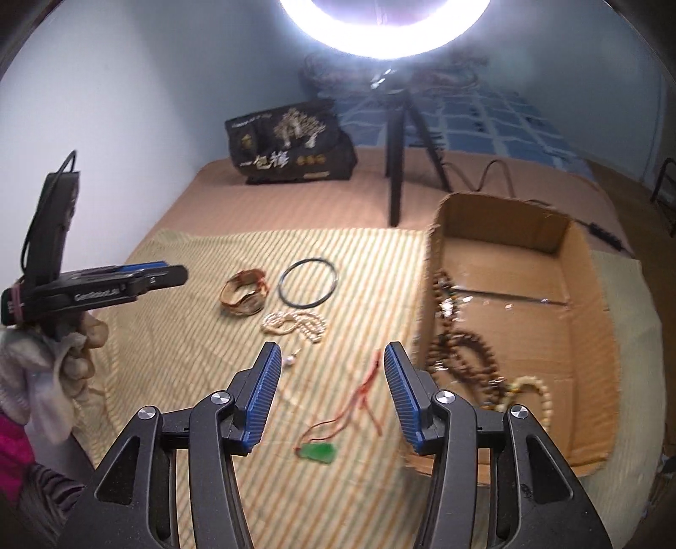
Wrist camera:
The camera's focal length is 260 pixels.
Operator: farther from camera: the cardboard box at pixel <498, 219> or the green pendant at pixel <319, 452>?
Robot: the cardboard box
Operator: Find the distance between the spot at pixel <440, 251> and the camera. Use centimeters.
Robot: 25.4 cm
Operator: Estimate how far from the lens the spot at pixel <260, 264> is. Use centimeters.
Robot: 33.4 cm
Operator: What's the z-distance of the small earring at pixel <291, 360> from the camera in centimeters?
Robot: 23.7 cm
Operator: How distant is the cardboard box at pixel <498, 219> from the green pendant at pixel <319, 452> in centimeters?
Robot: 29.3 cm
